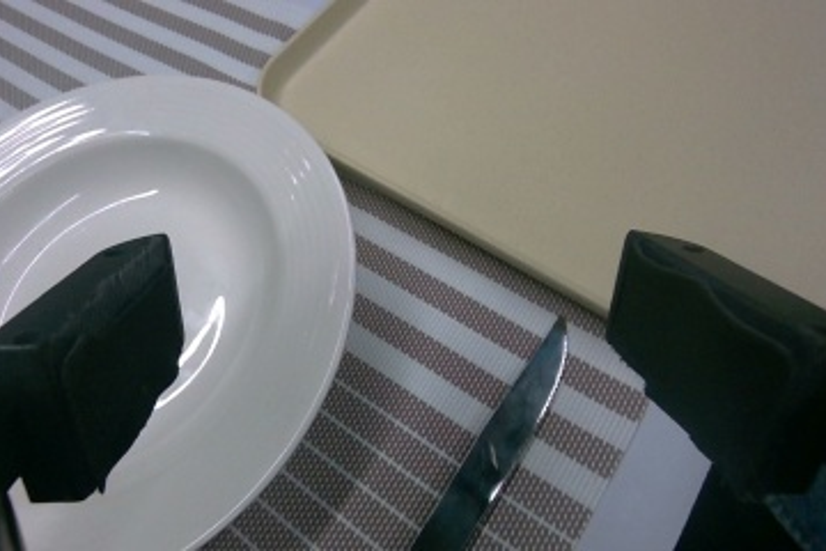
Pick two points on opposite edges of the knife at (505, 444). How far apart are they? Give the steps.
True size ≈ 1.5 cm
Edges: (483, 431), (522, 454)
Size in pixels = sqrt((522 - 483)^2 + (454 - 431)^2) = 45 px
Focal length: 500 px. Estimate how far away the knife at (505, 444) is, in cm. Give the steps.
Depth = focal length * true size / size in pixels = 500 * 1.5 / 45 = 16.7 cm
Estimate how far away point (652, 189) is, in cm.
20.7
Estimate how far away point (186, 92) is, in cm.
22.3
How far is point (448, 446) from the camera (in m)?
0.18
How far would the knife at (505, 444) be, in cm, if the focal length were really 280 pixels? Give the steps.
Depth = focal length * true size / size in pixels = 280 * 1.5 / 45 = 9.3 cm
